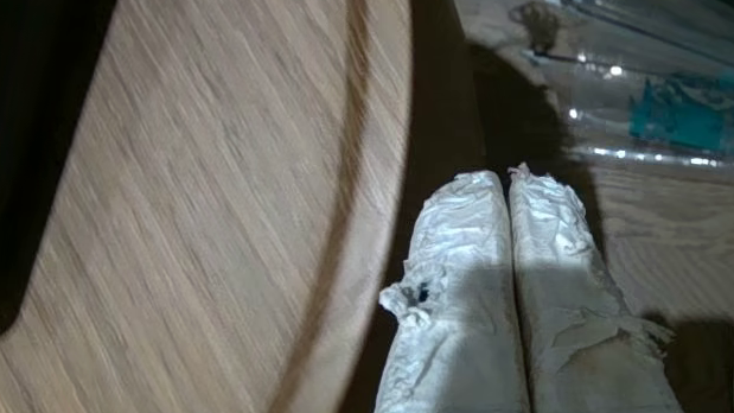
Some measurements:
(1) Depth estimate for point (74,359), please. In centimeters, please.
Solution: 19.9 centimetres.
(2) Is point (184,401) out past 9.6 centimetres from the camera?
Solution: Yes
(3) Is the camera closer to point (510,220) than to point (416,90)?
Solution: Yes
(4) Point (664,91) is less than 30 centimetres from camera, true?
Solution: No
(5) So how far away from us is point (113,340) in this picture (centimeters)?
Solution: 19.7 centimetres from the camera.
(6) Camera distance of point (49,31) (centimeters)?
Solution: It's roughly 19.9 centimetres from the lens.
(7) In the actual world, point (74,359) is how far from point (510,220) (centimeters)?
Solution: About 13.9 centimetres, straight-line.
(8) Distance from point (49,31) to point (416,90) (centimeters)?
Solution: I'd say 9.4 centimetres.
